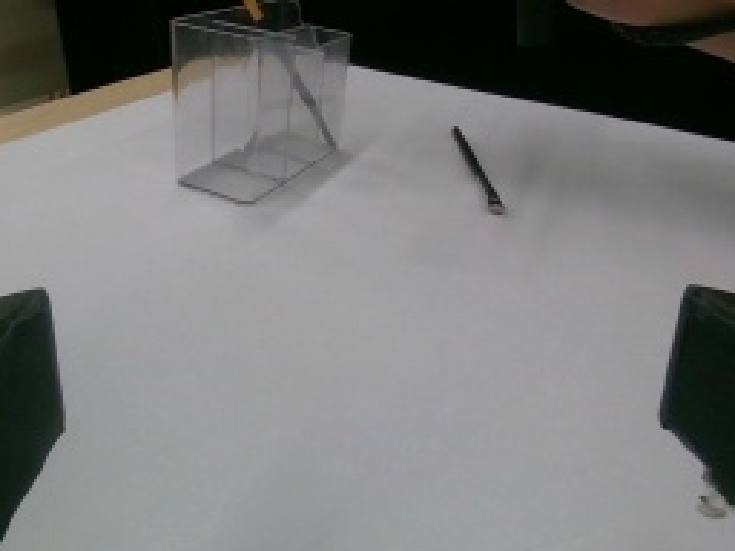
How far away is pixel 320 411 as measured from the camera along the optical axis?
9.48 inches

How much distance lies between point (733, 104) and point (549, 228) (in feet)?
1.897

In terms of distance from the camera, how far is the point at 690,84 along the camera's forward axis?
84.7cm

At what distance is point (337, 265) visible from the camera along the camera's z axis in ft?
1.100

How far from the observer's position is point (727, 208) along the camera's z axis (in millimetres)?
469

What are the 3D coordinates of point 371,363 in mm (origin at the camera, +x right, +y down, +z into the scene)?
(1, 38, 270)

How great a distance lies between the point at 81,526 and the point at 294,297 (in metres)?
0.147

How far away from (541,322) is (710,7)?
23.7 cm

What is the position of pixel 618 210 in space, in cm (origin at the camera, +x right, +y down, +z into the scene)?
(16.8, -4.4, 44.2)

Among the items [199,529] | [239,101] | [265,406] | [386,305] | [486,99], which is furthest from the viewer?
[486,99]

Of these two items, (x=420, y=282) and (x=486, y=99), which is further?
(x=486, y=99)

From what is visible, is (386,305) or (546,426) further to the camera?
(386,305)

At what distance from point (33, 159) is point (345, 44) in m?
0.226

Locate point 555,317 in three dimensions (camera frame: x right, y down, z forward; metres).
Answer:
(0.092, 0.021, 0.321)

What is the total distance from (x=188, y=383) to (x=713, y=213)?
388 mm

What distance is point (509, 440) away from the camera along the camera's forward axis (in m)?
0.243

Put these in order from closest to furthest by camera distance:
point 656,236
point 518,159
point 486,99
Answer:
point 656,236 → point 518,159 → point 486,99

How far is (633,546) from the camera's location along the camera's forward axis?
0.212 meters

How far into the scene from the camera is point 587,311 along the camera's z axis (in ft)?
1.083

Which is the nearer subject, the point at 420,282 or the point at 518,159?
the point at 420,282

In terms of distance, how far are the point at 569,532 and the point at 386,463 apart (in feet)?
0.207

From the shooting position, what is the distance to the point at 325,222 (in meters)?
0.374

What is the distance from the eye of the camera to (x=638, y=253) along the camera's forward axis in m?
0.392
